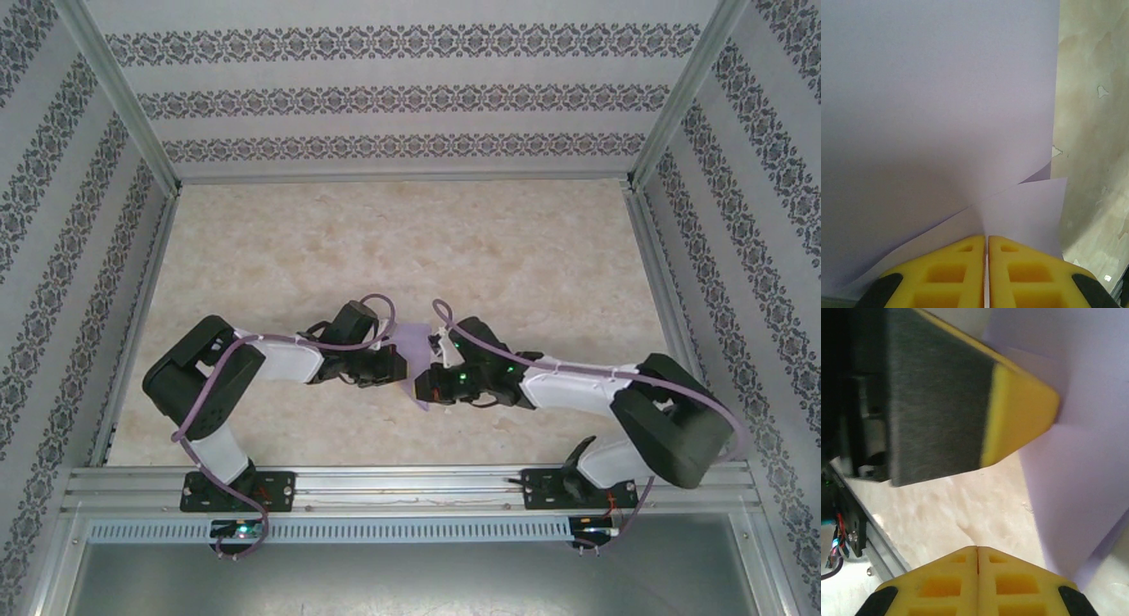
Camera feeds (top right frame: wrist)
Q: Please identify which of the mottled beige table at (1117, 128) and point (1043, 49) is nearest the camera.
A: Point (1043, 49).
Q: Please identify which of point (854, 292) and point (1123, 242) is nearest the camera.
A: Point (854, 292).
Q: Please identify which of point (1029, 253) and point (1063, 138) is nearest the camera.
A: Point (1029, 253).
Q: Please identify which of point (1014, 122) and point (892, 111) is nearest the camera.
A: Point (892, 111).
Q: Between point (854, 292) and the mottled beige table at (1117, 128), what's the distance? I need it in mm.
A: 171mm.
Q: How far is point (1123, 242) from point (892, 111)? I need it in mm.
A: 271mm.
